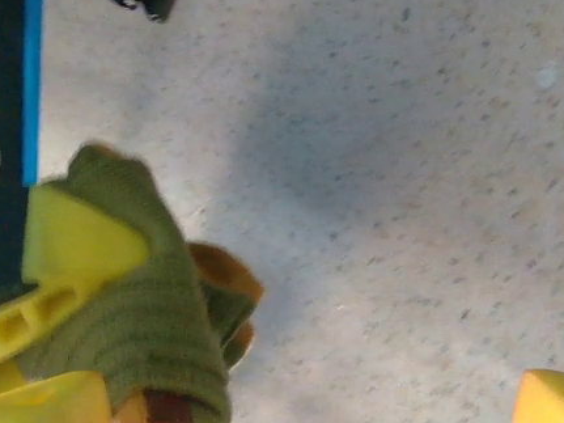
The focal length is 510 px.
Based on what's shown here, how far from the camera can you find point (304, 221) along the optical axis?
26.3cm

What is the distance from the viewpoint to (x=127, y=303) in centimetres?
13.6

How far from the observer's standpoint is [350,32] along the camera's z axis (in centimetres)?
22.9

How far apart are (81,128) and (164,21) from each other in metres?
0.153

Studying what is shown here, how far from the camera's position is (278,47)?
0.865 feet

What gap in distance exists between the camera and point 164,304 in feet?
0.449

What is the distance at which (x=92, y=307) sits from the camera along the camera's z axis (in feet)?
0.448

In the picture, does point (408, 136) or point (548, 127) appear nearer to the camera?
point (548, 127)

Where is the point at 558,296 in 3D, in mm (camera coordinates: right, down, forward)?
(97, 30, 175)

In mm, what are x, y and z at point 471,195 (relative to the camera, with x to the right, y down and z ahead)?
(74, -6, 195)

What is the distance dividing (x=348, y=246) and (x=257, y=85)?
0.336ft

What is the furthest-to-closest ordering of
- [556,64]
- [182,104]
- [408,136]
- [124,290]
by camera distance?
1. [182,104]
2. [408,136]
3. [556,64]
4. [124,290]

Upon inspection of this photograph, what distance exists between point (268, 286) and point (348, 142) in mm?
98

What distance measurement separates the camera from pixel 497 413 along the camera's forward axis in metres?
0.196

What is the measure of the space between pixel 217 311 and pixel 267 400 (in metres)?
0.139

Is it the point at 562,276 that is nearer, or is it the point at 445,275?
the point at 562,276

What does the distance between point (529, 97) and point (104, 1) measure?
331mm

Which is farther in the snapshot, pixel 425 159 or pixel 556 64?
pixel 425 159

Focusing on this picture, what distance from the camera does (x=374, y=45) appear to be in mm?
221

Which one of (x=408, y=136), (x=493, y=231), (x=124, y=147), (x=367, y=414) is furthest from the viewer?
(x=124, y=147)

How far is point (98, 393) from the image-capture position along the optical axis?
0.092 meters

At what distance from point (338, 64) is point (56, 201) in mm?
141

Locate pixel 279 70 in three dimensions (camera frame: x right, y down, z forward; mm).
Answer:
(-1, -73, 264)
